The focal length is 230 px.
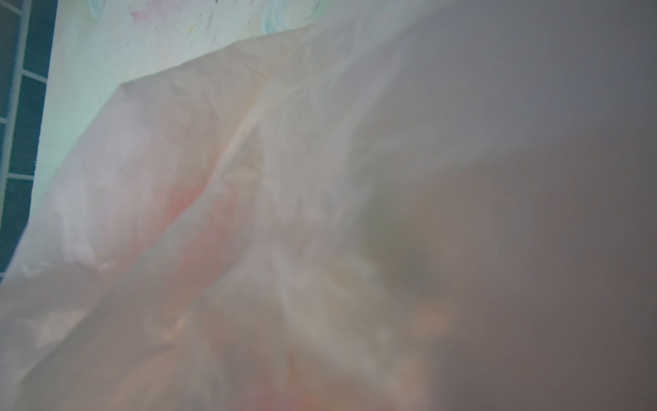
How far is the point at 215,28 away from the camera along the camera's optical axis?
0.645 ft

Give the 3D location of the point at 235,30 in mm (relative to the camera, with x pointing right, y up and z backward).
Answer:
(-81, 141, -190)

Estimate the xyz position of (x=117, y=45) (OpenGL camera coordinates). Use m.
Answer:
(-0.221, 0.162, -0.237)

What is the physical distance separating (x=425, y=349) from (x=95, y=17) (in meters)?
0.413

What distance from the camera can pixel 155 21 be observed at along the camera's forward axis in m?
0.220

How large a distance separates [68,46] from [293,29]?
292 mm

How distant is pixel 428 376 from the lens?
8.3 centimetres

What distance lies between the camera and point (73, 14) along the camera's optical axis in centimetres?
26.1

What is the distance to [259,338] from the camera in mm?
107

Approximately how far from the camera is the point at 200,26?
0.202 meters

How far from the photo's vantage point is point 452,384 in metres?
0.068

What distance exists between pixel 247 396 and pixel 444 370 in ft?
0.229

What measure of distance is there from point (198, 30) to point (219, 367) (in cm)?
24.6

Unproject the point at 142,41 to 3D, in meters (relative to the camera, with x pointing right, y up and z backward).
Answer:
(-0.187, 0.157, -0.225)

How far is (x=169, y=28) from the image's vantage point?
21.4 cm

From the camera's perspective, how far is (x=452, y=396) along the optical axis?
6.7 centimetres
